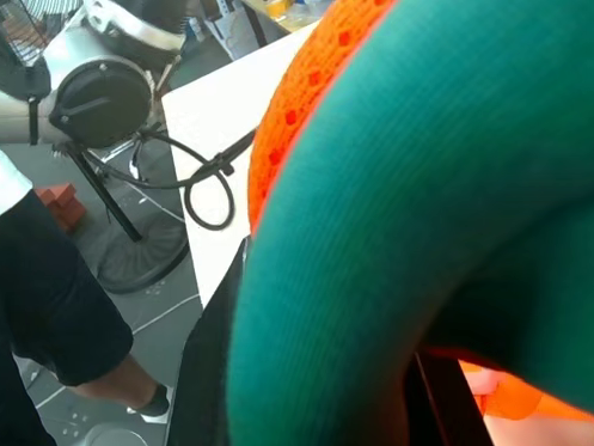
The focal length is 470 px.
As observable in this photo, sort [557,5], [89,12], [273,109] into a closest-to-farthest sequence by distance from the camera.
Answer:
[557,5]
[273,109]
[89,12]

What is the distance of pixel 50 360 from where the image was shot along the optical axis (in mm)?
758

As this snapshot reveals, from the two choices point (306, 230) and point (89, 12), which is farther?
point (89, 12)

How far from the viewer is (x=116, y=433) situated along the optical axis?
0.440 meters

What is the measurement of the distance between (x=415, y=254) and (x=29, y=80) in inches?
12.04

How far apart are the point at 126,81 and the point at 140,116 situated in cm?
2.4

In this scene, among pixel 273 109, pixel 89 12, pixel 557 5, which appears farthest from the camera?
pixel 89 12

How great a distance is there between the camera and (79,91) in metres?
0.279

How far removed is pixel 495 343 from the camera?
2.49 inches

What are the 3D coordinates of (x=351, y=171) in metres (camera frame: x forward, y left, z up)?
(0.044, -0.005, 0.005)

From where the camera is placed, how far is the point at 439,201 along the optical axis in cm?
4.6

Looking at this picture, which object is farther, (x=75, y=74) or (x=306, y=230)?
(x=75, y=74)

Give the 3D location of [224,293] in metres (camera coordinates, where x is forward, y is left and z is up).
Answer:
(0.072, 0.011, -0.011)

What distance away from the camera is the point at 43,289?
2.254 ft

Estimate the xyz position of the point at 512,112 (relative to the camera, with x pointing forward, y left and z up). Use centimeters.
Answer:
(4.3, -1.9, 1.0)

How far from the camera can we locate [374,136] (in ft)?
0.141

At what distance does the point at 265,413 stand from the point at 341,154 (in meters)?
0.028

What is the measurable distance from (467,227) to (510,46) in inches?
0.70

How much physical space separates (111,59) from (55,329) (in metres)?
0.586

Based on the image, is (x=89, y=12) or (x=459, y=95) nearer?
(x=459, y=95)

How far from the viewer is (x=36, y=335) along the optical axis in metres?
0.711

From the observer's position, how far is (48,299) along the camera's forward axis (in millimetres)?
699
